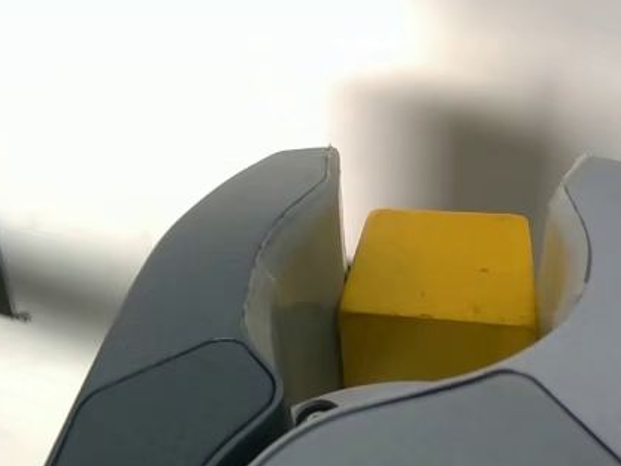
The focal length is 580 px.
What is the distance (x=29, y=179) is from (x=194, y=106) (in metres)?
0.11

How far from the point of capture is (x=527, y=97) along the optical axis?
0.21 metres

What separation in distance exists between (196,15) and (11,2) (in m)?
0.08

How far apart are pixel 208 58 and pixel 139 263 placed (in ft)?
0.41

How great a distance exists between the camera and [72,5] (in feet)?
0.77

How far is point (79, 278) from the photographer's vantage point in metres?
0.33

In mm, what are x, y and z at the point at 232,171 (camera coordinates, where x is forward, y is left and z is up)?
(261, 35, 28)

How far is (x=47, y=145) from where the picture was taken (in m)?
0.28

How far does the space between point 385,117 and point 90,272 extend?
18.9 cm

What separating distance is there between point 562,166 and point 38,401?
371 millimetres

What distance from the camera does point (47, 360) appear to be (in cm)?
38.2

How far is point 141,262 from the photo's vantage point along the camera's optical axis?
1.010ft

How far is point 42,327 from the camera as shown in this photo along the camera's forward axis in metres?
0.36

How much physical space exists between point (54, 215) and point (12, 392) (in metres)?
0.18

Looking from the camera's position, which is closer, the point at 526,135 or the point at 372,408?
the point at 372,408

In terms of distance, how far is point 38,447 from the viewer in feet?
1.48

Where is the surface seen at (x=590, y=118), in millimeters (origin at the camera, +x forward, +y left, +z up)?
(207, -103, 42)

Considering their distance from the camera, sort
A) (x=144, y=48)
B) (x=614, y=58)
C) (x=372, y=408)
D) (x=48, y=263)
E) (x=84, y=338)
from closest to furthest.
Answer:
(x=372, y=408), (x=614, y=58), (x=144, y=48), (x=48, y=263), (x=84, y=338)

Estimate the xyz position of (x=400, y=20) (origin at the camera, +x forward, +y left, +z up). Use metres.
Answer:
(0.204, -0.032, 0.076)

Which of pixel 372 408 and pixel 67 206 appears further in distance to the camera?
pixel 67 206

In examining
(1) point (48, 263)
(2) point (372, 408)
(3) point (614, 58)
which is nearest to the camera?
(2) point (372, 408)

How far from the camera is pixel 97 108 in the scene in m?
0.26

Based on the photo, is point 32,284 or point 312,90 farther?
point 32,284
